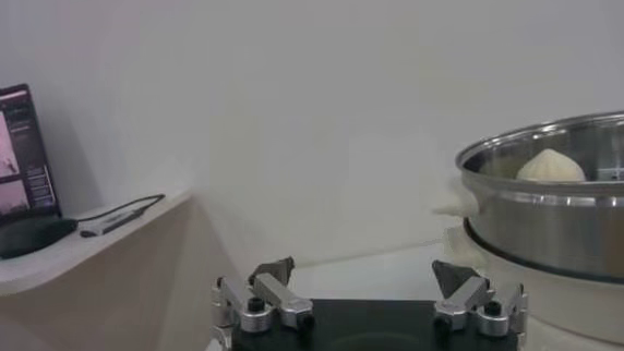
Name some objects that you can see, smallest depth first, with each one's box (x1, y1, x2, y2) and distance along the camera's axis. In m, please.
white steamed bun: [516, 149, 586, 182], 0.406 m
black computer mouse: [0, 217, 77, 259], 0.488 m

